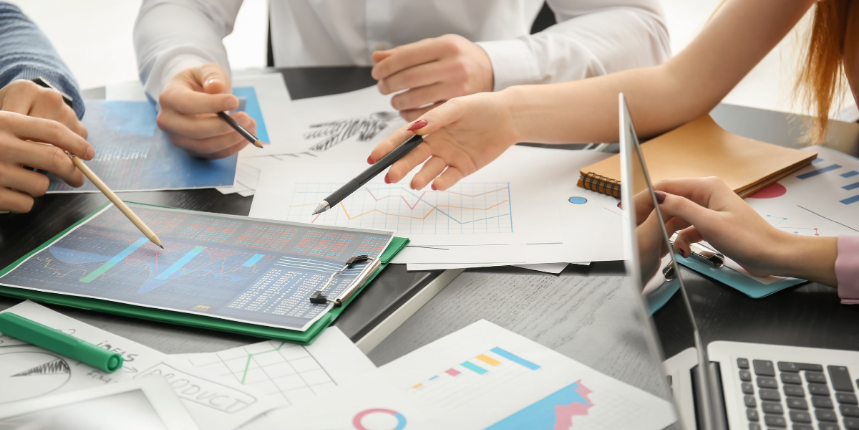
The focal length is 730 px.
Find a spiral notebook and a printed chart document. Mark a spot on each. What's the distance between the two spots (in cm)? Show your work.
Spiral notebook: at (704, 160), depth ≈ 63.0 cm
Printed chart document: at (464, 208), depth ≈ 59.4 cm
Gap in the image plane ≈ 21.2 cm
Depth gap = 63.0 - 59.4 = 3.6 cm
Distance = √(gap in the image plane² + depth gap²) = √(21.2² + 3.6²) = 21.5 cm
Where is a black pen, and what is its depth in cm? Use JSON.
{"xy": [369, 173], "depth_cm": 58.0}
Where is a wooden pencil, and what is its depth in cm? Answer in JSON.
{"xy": [116, 201], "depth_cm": 55.1}
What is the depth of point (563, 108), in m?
0.672
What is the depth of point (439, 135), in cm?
63.1
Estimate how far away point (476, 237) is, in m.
0.552
